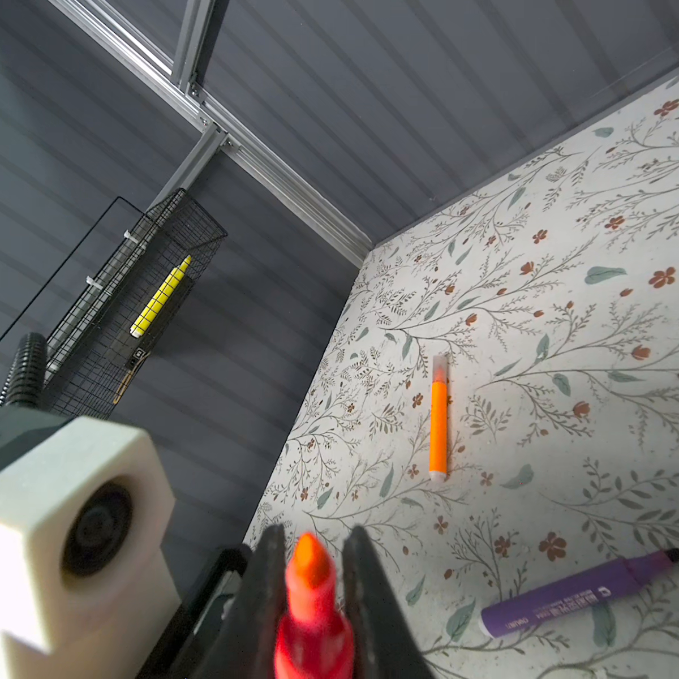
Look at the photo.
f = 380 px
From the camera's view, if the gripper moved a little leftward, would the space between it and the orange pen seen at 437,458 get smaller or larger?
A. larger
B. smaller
A
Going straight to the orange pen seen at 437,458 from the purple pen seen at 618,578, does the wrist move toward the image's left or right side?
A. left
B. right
A
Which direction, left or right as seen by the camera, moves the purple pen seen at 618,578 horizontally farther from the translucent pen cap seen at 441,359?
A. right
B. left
A
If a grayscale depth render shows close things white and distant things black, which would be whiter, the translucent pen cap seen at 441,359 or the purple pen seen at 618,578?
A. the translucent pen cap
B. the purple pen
B
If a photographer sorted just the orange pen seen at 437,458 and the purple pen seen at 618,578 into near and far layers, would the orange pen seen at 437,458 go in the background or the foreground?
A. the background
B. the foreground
A
